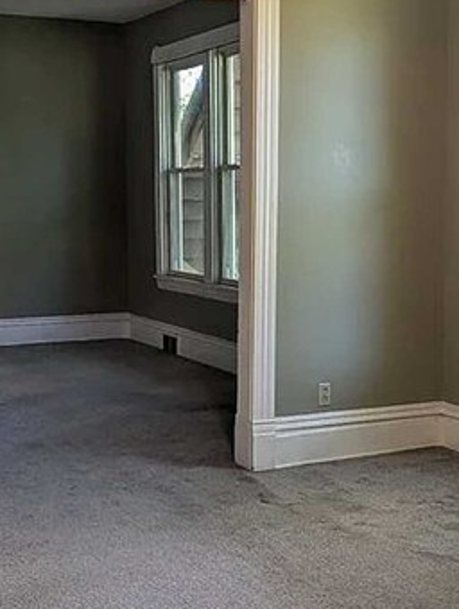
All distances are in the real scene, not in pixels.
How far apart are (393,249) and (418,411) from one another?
2.67ft

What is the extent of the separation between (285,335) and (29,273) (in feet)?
14.0

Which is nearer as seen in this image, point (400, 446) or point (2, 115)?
point (400, 446)

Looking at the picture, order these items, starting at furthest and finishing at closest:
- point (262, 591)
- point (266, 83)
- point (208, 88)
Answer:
point (208, 88)
point (266, 83)
point (262, 591)

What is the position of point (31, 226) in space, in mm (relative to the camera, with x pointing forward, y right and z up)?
(8575, -1663, 655)

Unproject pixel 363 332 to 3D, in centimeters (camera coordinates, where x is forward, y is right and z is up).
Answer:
(502, 64, -13)

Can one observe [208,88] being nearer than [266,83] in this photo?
No

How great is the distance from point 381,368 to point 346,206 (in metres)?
0.81

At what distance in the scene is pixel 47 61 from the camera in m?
8.54

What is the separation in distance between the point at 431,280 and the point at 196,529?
1913 millimetres

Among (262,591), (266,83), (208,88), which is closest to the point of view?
(262,591)

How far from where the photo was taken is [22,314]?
8.60 m

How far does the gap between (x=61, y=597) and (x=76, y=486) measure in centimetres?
126

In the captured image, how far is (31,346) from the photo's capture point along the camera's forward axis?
8.41m

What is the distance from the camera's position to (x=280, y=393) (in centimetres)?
483

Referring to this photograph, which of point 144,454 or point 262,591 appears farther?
point 144,454

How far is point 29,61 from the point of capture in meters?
8.46

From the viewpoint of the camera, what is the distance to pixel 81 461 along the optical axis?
494 cm

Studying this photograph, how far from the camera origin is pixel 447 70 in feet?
16.7

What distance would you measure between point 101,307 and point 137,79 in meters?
1.96

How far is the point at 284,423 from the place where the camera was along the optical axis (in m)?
4.84

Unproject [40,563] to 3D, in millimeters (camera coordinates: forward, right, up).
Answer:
(3577, -657, -897)

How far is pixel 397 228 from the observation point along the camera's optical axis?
16.6 ft
